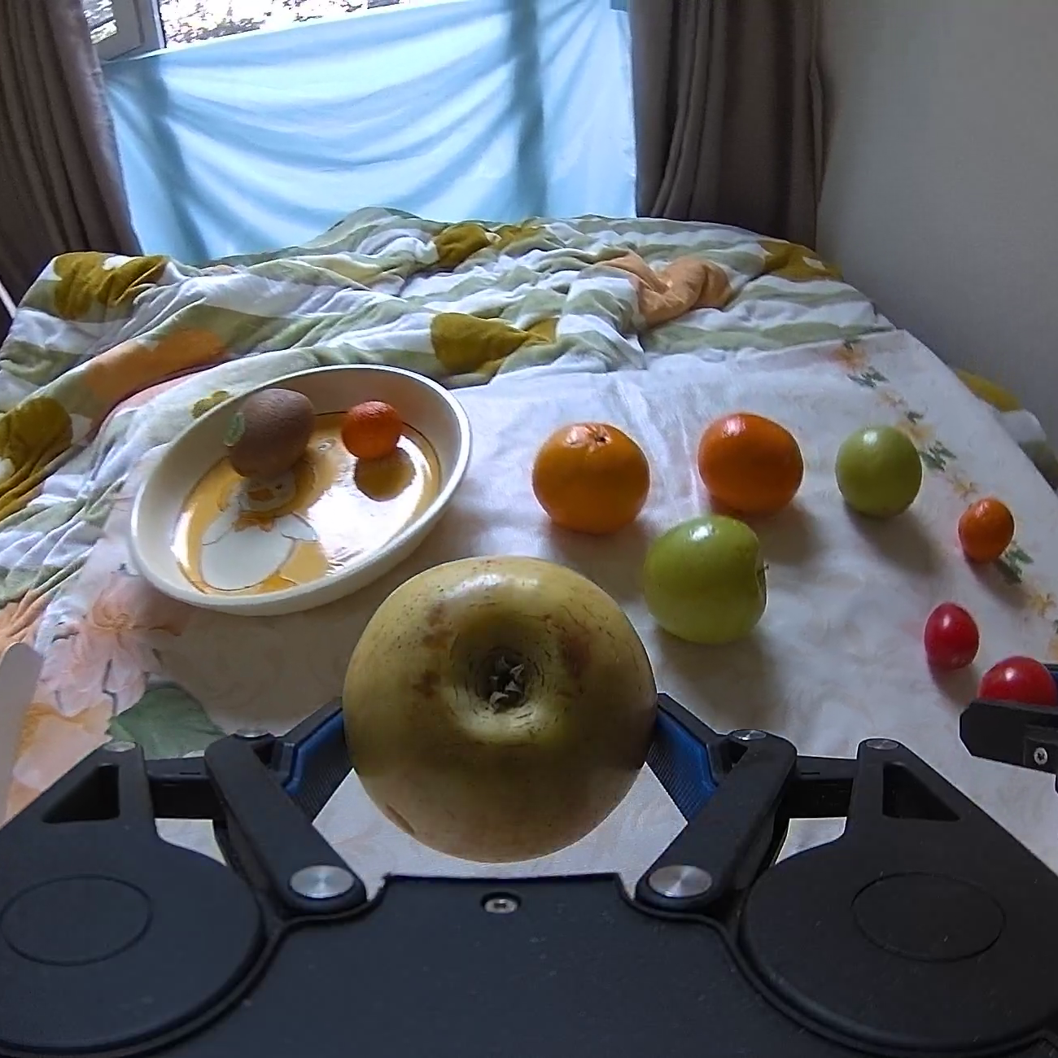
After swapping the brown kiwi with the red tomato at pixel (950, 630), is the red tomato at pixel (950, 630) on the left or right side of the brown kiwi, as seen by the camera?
left

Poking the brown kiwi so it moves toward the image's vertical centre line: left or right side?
left

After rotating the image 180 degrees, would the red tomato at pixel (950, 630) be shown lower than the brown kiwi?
no

